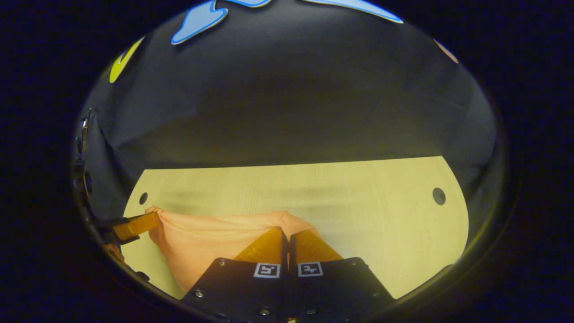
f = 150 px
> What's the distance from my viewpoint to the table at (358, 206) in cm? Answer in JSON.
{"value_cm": 27.9}
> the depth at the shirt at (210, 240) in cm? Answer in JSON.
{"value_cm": 22.6}
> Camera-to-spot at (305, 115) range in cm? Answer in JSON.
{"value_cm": 24.3}
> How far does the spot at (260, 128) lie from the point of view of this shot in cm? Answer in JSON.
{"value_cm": 27.8}
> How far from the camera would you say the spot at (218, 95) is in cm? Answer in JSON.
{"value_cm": 19.8}
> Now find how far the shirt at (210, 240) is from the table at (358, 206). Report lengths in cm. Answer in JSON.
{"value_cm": 32.8}
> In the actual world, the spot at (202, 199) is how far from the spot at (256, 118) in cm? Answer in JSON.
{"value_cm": 27.4}
